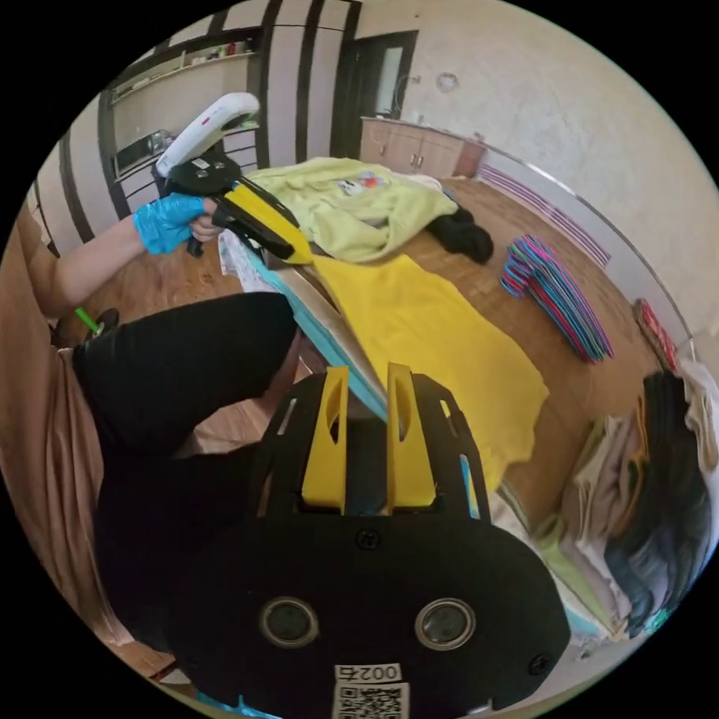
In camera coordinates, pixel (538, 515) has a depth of 25.3 cm.
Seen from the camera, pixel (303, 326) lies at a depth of 41.0 cm.
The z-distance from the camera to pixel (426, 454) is 6.9 cm.
